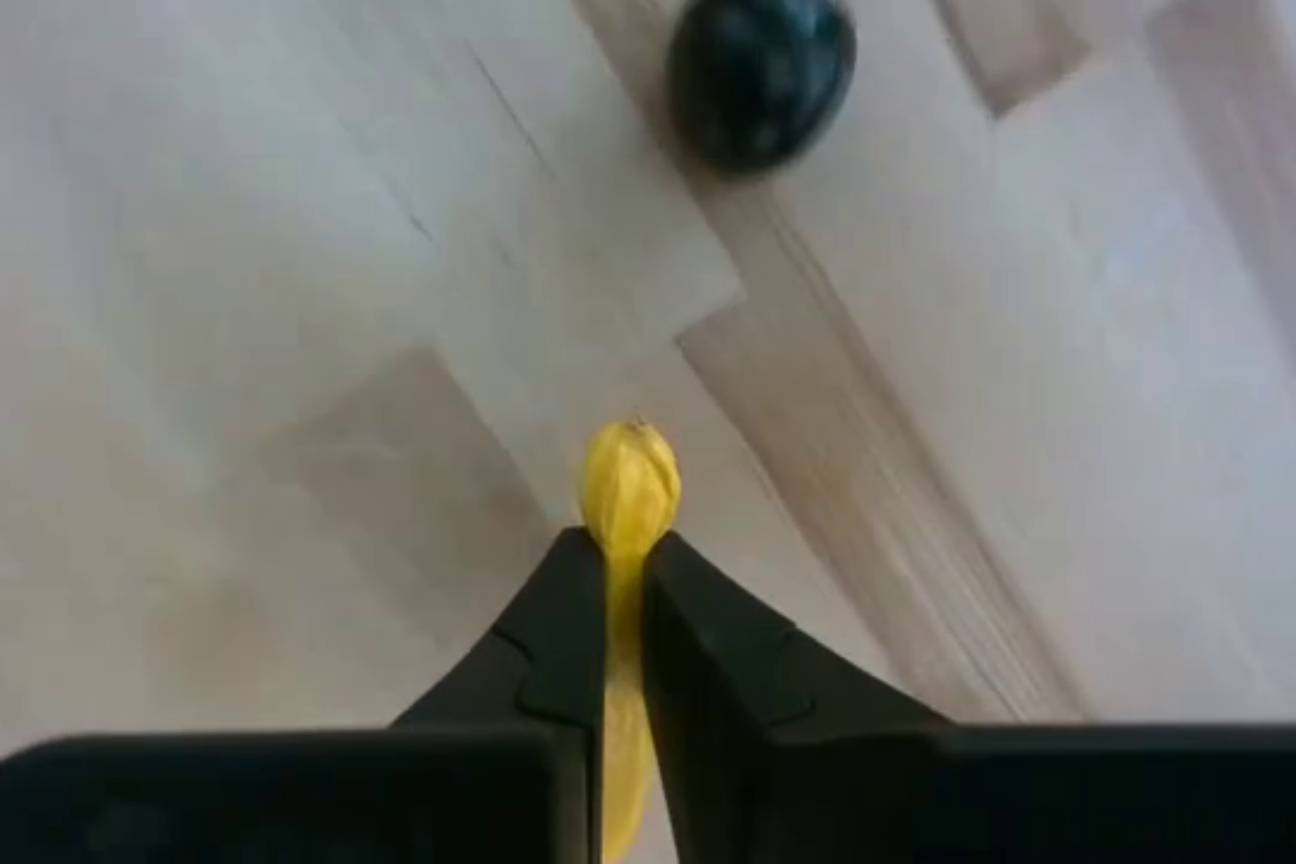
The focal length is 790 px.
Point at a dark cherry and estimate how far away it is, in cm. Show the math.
Location: (762, 58)
Edge pixels: (668, 86), (846, 86)
Span in the image = 846 − 668 = 178 px
Physical span ≈ 2.2 cm
Depth = focal length × physical span / span in the image = 790 × 2.2 / 178 = 9.8 cm
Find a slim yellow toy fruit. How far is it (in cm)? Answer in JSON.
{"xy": [632, 483], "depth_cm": 10.4}
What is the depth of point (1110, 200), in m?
0.12
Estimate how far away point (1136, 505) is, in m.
0.13
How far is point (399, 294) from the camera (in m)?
0.12
